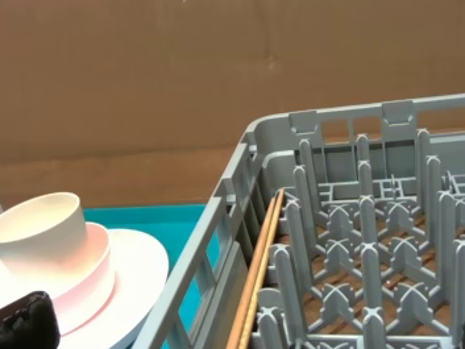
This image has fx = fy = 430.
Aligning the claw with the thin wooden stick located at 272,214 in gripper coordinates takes 1.1 centimeters right and 15.6 centimeters down.
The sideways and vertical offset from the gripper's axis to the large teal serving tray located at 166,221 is 10.8 centimeters left and 20.0 centimeters down.
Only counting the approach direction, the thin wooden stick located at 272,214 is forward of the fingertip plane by 29.4 centimeters.
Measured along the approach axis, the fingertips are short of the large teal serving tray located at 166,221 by 34.6 centimeters.
